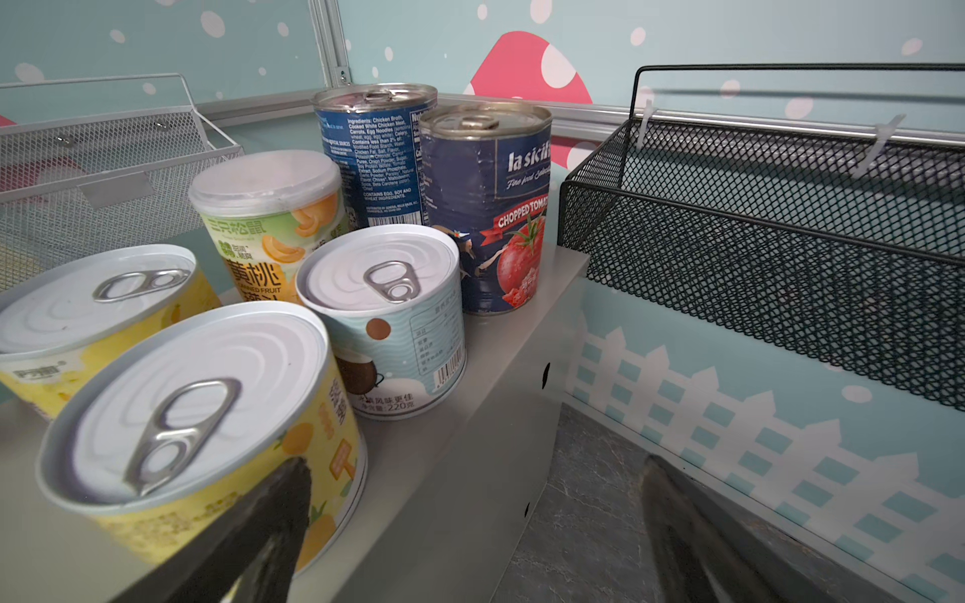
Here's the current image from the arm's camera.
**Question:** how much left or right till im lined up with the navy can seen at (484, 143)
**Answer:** 0.7 cm to the right

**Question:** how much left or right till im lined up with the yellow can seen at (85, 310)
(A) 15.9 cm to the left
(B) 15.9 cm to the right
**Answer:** (A)

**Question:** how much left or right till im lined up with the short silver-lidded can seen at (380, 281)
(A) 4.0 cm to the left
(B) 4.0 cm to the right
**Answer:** (A)

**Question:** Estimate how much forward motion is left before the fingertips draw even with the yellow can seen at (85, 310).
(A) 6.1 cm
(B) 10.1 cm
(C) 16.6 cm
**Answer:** (A)

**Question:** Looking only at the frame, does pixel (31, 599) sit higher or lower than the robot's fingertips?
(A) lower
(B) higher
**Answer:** (A)

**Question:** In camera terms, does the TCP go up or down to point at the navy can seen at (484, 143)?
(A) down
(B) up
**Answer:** (B)

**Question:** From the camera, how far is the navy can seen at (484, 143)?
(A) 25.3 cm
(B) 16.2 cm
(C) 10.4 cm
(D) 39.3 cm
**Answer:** (B)

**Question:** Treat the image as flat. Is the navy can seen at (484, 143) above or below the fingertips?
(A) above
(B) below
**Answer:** (A)

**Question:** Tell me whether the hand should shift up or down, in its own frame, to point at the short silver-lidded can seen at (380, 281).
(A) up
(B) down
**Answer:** (A)

